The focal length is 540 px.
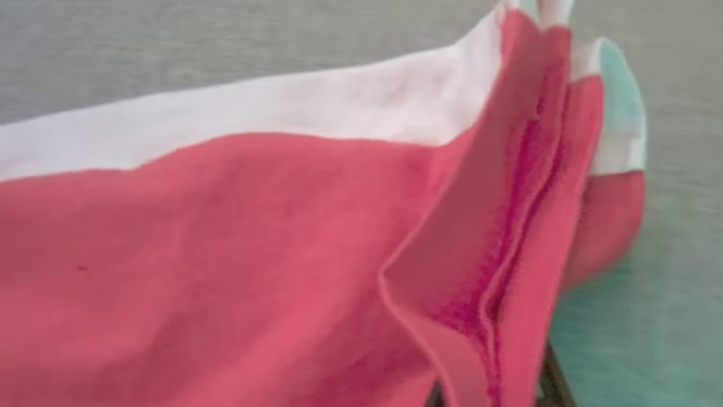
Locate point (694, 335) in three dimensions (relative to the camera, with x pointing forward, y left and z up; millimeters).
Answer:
(106, -74, -29)

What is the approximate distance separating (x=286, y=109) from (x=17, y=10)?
0.15 metres

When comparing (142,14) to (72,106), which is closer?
(72,106)

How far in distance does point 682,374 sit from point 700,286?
0.078ft

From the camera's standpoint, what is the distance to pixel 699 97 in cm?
14.9

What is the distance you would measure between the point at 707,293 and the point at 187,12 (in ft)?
0.69

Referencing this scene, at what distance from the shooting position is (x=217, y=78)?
0.664 ft

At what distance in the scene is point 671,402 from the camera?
99mm

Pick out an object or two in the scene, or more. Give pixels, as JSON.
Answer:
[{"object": "garment", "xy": [120, 317]}]

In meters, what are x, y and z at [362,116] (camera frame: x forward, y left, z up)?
(0.165, -0.001, 0.025)

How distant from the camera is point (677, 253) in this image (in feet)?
0.39

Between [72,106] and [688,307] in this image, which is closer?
[688,307]

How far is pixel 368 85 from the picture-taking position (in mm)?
174

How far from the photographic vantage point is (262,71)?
0.20 metres

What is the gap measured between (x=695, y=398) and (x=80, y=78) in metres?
0.22

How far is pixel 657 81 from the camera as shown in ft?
0.51

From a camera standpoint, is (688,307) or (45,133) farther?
(45,133)

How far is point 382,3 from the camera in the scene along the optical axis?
0.22 m
